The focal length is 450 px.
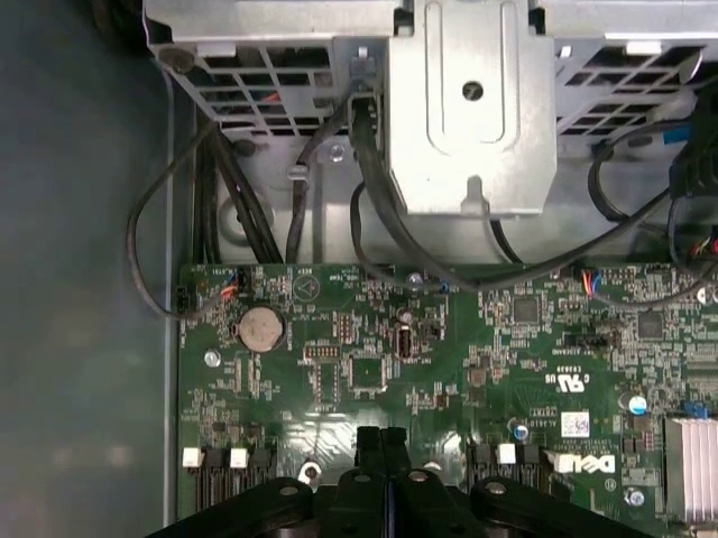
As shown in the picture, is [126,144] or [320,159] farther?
[320,159]

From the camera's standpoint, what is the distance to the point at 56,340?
0.416 feet

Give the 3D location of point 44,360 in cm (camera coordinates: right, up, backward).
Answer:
(-8.6, -2.4, -12.1)

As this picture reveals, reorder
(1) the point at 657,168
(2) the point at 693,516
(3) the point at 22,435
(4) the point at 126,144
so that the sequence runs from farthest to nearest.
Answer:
(1) the point at 657,168 > (2) the point at 693,516 > (4) the point at 126,144 > (3) the point at 22,435

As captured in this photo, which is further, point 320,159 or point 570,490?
point 320,159

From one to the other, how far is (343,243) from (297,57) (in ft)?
0.317

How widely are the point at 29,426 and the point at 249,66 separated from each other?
0.412 feet

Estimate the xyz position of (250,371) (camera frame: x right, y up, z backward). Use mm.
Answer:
(-49, -45, -207)

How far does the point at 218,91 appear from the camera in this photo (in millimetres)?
168

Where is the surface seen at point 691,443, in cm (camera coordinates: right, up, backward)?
(14.8, -7.5, -19.4)

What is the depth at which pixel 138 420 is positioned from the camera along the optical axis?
17.6 cm

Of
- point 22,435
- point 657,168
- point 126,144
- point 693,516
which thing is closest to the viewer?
point 22,435

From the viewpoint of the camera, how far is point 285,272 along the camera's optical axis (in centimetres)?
20.9

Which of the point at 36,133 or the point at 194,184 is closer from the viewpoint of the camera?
the point at 36,133

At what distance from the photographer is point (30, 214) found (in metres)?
0.117

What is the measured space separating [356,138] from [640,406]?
170 mm

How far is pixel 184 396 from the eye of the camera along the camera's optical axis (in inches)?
8.16

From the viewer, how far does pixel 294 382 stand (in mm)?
207

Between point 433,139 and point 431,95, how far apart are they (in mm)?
13

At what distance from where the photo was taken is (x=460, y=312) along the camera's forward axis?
0.207m

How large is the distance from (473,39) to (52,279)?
0.458 feet

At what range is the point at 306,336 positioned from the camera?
208 mm

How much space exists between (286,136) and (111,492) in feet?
0.544
